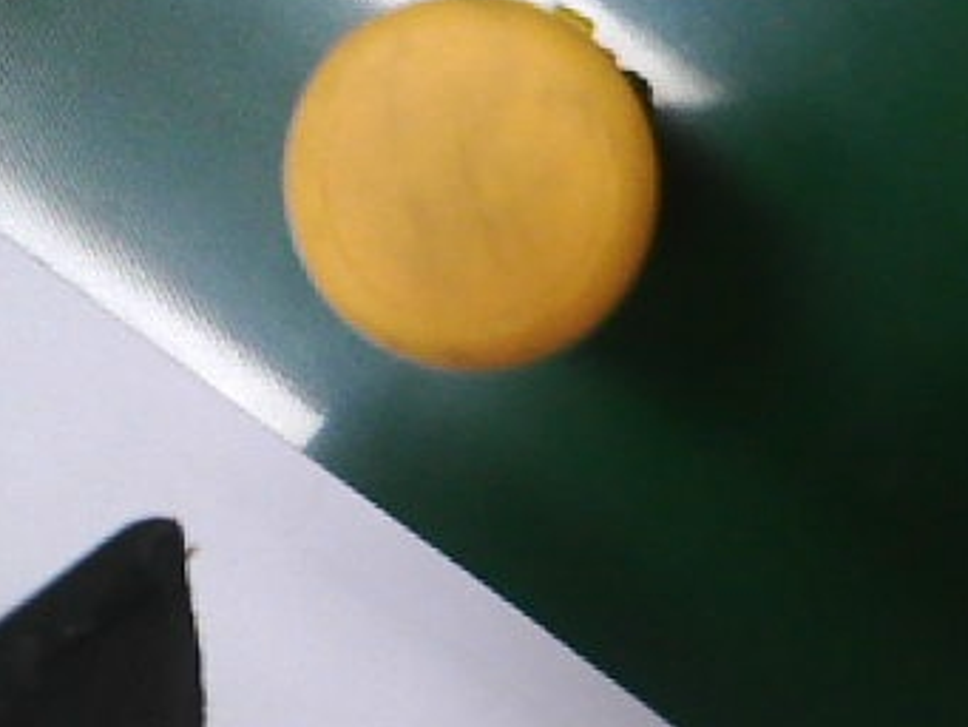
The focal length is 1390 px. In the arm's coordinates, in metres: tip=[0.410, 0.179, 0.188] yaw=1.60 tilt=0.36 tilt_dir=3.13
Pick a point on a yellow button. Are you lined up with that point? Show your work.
Yellow button: at (472, 149)
Spot straight below the gripper: (681, 447)
Gap right in the picture ≈ -0.021 m
Gap up in the picture ≈ 0.041 m
Picture right, in the arm's axes = (cos(yaw), sin(yaw)) = (cos(1.60), sin(1.60)) = (-0.029, 1.000)
Picture up, in the arm's axes = (-sin(yaw), cos(yaw)) = (-1.000, -0.029)
Move = gap right * picture right + gap up * picture up = -0.021 * (-0.029, 1.000) + 0.041 * (-1.000, -0.029) = (-0.040, -0.022) m
Goal = tip + move = (0.410, 0.179) + (-0.040, -0.022) = (0.370, 0.157) m
Length of the move = sqrt((-0.040)^2 + (-0.022)^2) = 0.046 m
Lined up (within 0.02 m)? 0.046 >= 0.02, so no
